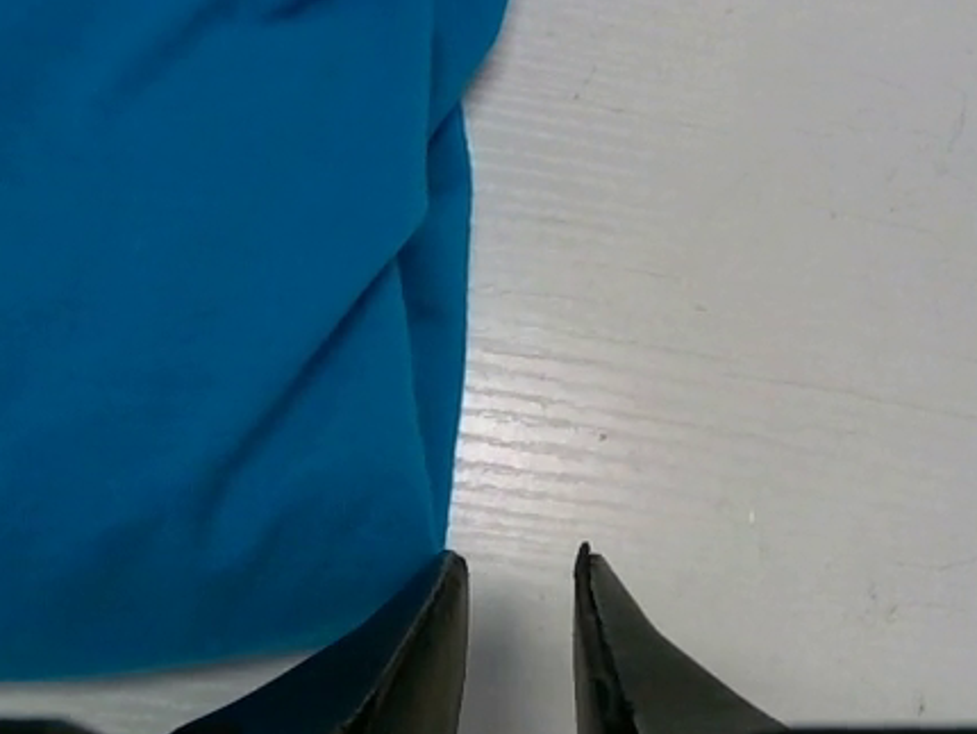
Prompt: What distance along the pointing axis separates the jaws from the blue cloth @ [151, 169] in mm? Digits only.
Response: 54

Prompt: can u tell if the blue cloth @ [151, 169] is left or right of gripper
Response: left

